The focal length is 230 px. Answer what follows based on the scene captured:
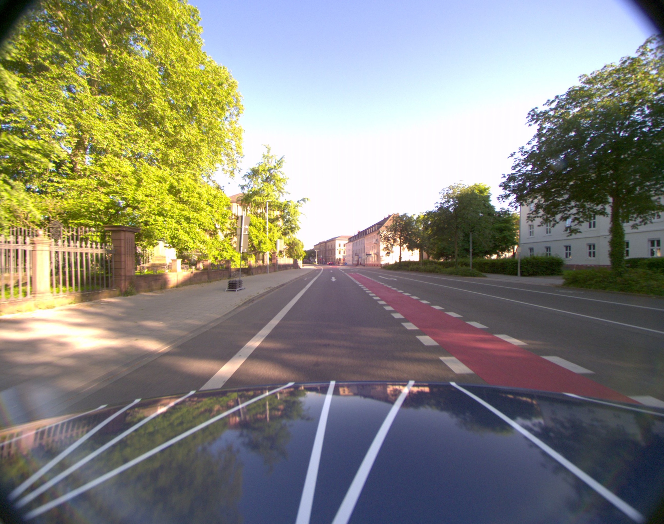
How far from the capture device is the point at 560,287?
13.2 meters

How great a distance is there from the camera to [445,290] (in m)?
12.0

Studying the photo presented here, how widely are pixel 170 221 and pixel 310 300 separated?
24.0ft

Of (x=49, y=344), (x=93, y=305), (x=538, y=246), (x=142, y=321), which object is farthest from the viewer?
(x=538, y=246)

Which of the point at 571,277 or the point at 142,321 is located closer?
the point at 142,321

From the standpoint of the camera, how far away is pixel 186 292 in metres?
11.1

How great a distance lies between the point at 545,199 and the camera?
13505 mm

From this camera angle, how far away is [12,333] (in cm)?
505

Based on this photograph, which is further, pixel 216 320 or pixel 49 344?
pixel 216 320

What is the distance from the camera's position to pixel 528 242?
40880mm

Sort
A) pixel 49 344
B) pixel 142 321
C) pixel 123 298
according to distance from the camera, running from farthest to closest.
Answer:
pixel 123 298, pixel 142 321, pixel 49 344

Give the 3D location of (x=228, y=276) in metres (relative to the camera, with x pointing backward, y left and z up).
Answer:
(-17.90, 8.05, -0.94)

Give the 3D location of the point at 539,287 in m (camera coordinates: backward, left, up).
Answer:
(-13.73, -12.12, -1.37)

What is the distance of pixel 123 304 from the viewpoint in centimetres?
808

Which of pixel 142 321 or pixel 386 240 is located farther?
pixel 386 240

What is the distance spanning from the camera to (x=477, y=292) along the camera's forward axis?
11485mm

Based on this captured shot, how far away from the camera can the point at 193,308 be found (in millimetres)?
8026

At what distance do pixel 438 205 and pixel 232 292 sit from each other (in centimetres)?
2177

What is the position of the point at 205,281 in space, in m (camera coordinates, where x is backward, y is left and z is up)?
(-14.84, 8.11, -1.04)

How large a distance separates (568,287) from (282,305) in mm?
15655

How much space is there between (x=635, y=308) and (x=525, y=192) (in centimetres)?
904

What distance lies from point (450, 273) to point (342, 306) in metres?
20.7

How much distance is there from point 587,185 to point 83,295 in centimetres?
2118
